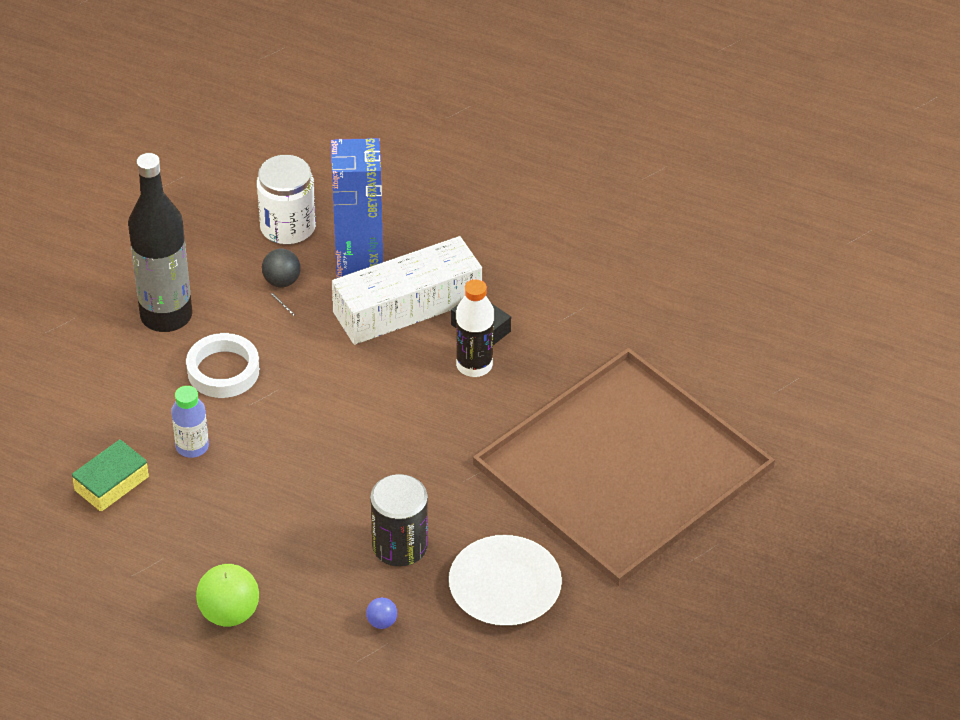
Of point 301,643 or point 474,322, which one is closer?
point 301,643

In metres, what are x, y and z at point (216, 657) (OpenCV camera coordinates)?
(-0.339, 0.382, 3.185)

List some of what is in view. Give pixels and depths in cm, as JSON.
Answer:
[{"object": "bottle", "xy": [159, 253], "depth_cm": 345.0}]

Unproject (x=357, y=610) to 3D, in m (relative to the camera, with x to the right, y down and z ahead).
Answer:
(-0.160, 0.327, 3.238)

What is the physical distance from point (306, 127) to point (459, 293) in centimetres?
45.5

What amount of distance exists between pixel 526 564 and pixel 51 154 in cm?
107.2

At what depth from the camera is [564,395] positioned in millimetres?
3473

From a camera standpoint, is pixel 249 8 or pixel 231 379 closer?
pixel 231 379

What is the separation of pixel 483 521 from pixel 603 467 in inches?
7.47

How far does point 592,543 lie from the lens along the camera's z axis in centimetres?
331.3

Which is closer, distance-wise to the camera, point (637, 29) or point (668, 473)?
point (668, 473)

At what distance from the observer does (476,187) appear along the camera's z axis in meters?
3.778

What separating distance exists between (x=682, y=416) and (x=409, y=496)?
0.457 metres

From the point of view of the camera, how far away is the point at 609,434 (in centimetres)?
344.3

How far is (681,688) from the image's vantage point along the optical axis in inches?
124.44

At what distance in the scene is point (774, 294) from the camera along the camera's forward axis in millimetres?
3633

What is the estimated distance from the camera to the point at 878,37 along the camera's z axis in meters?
4.027

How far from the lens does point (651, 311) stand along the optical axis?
3.607 metres
